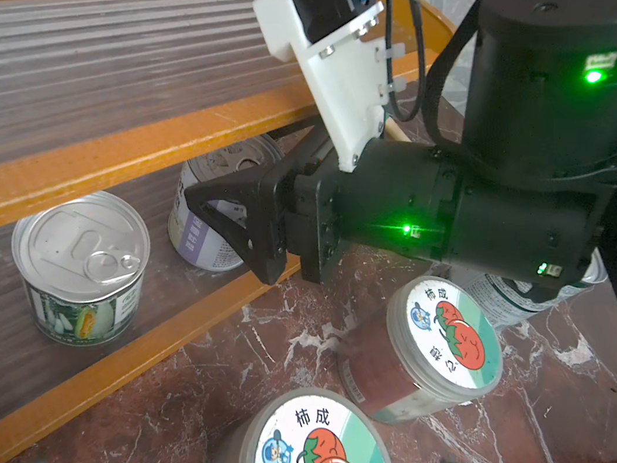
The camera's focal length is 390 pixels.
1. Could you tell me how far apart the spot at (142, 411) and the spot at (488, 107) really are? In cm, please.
I get 25.0 cm.
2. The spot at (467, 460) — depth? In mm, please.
Maybe 344 mm.
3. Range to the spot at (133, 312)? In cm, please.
Maybe 25.4 cm.
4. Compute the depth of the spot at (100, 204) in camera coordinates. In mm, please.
230 mm from the camera.
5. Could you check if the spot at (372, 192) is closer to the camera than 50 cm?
yes
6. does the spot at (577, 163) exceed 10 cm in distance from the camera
yes
